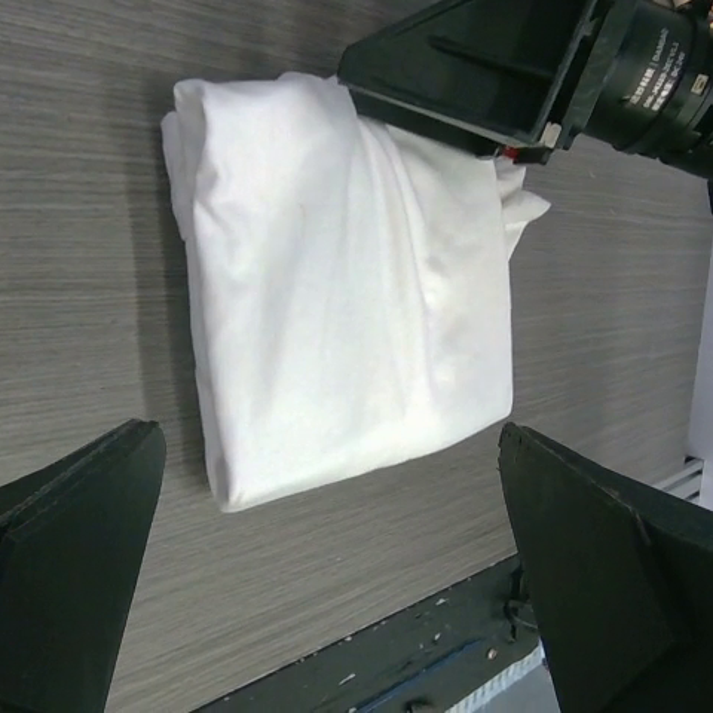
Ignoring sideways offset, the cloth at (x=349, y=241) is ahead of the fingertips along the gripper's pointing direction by 15 centimetres.
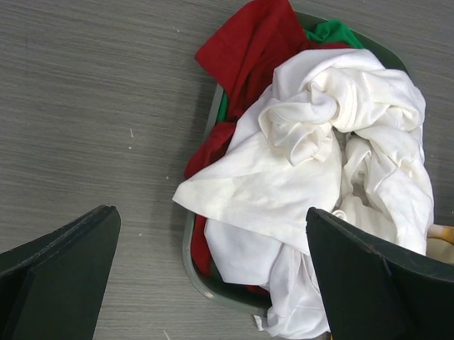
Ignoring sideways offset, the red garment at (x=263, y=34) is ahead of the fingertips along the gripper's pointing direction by 26 centimetres.
